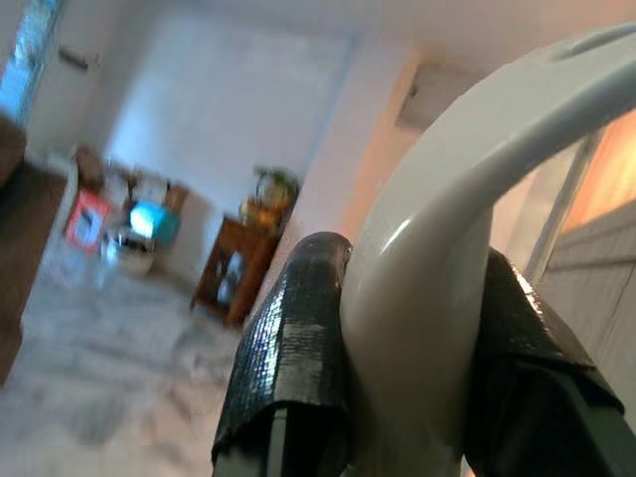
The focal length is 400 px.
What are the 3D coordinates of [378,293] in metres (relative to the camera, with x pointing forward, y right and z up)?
(0.056, 0.008, -0.008)

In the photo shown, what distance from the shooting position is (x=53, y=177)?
0.902 metres

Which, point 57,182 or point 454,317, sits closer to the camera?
point 454,317

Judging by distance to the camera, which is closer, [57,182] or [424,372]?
[424,372]

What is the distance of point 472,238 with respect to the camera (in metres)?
0.055

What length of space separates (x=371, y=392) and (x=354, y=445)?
11 mm

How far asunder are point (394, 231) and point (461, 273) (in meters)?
0.011

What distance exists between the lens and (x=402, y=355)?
0.189 ft

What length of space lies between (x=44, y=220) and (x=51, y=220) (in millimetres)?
15

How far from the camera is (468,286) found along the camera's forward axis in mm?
57

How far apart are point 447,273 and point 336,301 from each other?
18 mm

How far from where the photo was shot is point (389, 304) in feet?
0.182

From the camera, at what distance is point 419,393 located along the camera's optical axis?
0.060m

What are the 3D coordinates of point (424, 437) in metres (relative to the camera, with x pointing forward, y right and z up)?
(0.062, 0.017, -0.032)

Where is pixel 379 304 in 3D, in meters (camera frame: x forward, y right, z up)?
(0.056, 0.009, -0.010)

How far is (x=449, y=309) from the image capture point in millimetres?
56

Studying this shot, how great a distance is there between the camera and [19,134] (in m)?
0.835

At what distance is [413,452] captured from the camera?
0.063 m
